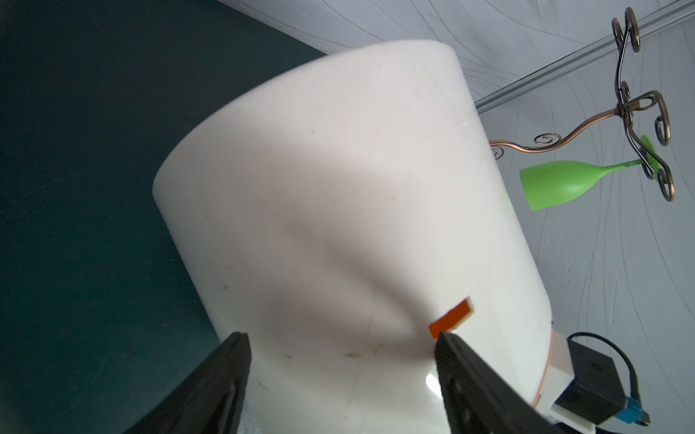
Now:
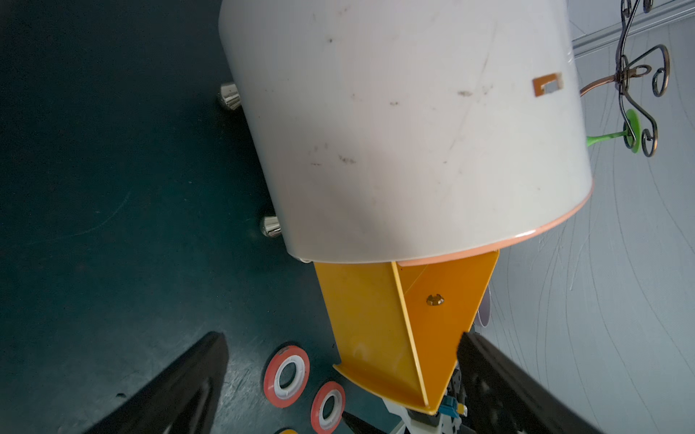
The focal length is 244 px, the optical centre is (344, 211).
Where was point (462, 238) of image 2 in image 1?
out of view
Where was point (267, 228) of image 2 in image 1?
hidden
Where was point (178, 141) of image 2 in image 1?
[150, 291]
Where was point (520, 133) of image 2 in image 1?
[423, 384]
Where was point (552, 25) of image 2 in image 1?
[450, 252]
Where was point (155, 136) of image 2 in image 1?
[126, 295]
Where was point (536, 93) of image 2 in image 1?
[437, 337]
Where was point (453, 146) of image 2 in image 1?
[349, 404]
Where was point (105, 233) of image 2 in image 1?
[83, 407]
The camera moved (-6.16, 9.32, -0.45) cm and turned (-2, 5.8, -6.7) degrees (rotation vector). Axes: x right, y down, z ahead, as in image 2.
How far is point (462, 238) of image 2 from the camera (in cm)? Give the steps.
Same point in image 1: out of view, so can't triangulate
Depth ≈ 10.6 cm
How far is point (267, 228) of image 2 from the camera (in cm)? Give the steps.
Same point in image 1: hidden, so can't triangulate
Depth ≈ 24.9 cm
